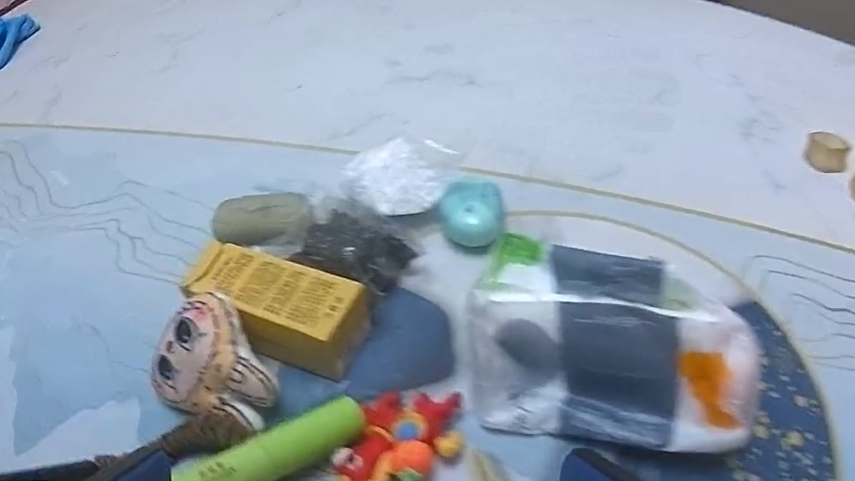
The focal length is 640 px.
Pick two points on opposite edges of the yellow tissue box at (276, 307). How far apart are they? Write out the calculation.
Actual span ≈ 8.3 cm
Opposite edges: (186, 276), (364, 337)
Span in pixels = √((364 - 186)² + (337 - 276)²) = 188 px
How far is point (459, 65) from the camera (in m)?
0.419
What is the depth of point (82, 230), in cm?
35.3
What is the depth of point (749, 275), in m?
0.280
